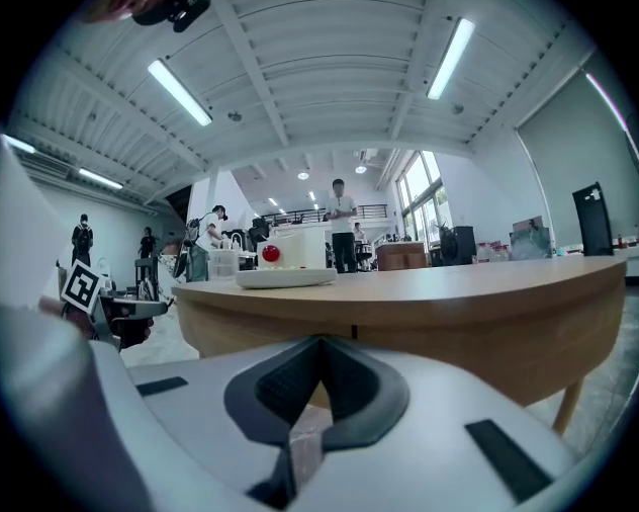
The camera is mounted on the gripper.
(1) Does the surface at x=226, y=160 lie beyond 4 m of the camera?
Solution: nope
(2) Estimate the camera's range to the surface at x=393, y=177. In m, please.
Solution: The range from the camera to the surface at x=393, y=177 is 5.712 m.
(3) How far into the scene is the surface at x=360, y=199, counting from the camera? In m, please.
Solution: The distance from the camera to the surface at x=360, y=199 is 5.841 m.
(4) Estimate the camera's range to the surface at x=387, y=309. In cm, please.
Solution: The camera is separated from the surface at x=387, y=309 by 8.0 cm.
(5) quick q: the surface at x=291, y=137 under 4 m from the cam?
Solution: yep
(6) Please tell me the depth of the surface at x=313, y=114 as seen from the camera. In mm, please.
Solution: Seen from the camera, the surface at x=313, y=114 lies at a depth of 1955 mm.
